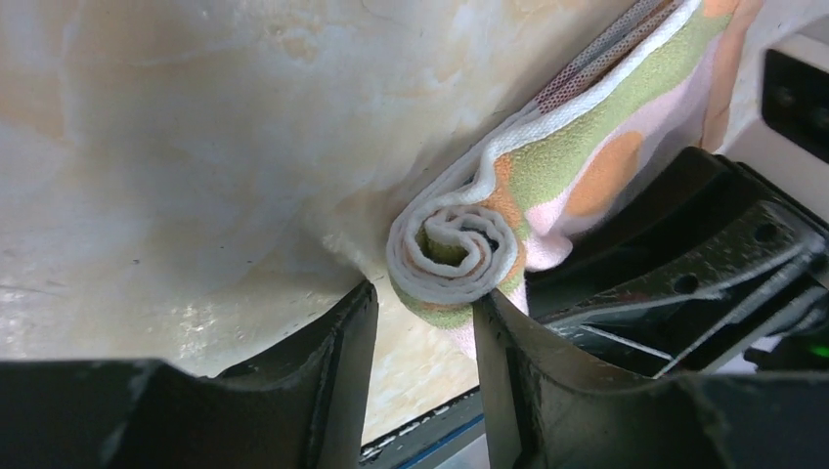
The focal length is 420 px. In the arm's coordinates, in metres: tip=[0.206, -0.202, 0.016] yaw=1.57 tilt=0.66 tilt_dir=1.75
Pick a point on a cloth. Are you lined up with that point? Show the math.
Cloth: at (632, 105)
Going straight down, the gripper lands at: (421, 289)
Offset right in the picture ≈ 0.093 m
Offset up in the picture ≈ 0.045 m
Picture right, in the arm's axes = (cos(yaw), sin(yaw)) = (cos(1.57), sin(1.57)) = (0.001, 1.000)
Picture up, in the arm's axes = (-sin(yaw), cos(yaw)) = (-1.000, 0.001)
Move = offset right × picture right + offset up × picture up = 0.093 × (0.001, 1.000) + 0.045 × (-1.000, 0.001) = (-0.045, 0.093) m
Target = tip + move = (0.206, -0.202) + (-0.045, 0.093) = (0.161, -0.109) m
Distance to move = √((-0.045)² + 0.093²) = 0.103 m
Lined up (within 0.02 m)? 0.103 ≥ 0.02, so no
